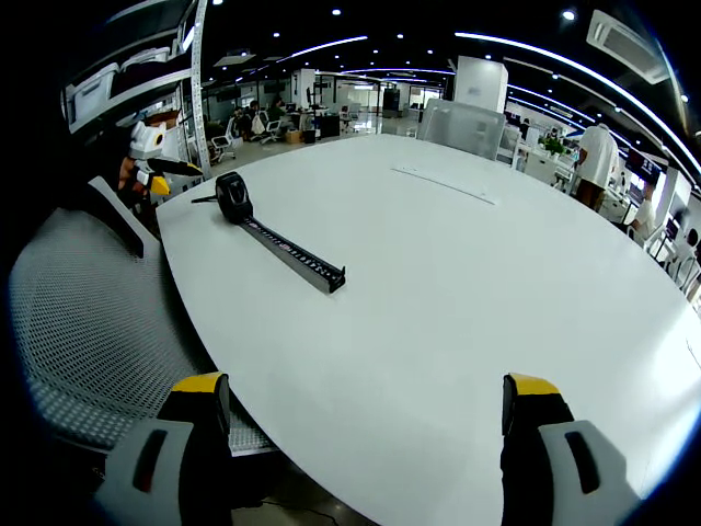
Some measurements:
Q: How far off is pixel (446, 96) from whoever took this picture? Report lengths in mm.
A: 4107 millimetres
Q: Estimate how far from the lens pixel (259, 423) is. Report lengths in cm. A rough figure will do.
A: 15 centimetres
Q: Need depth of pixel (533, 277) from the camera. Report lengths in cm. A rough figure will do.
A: 29 centimetres
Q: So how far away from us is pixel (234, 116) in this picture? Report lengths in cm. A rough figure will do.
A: 404 centimetres
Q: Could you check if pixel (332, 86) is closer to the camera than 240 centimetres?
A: nope
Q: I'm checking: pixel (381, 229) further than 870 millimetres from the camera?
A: nope
